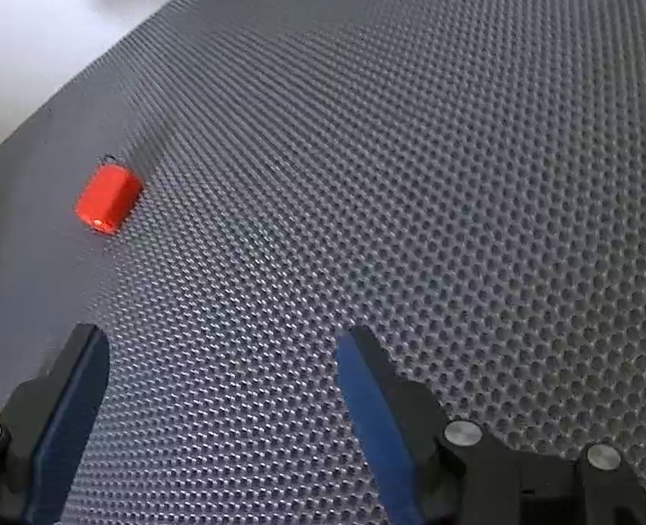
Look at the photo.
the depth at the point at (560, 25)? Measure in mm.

Seen from the camera, the point at (560, 25) lies at a depth of 198 millimeters.

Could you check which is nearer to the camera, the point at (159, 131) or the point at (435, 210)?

Comparing the point at (159, 131) and the point at (435, 210), the smaller distance from the camera belongs to the point at (435, 210).

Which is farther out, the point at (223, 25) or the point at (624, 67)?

For the point at (223, 25) versus the point at (624, 67), the deeper object is the point at (223, 25).

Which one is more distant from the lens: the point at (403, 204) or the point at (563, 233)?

Of the point at (403, 204) and the point at (563, 233), the one with the larger depth is the point at (403, 204).

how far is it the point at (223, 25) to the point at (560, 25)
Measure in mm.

The 3D distance between the point at (223, 25) and the point at (560, 25) comes to 267 millimeters.

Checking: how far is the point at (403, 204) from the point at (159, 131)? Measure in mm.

Straight-line distance, the point at (403, 204) to the point at (159, 131): 212 millimeters.

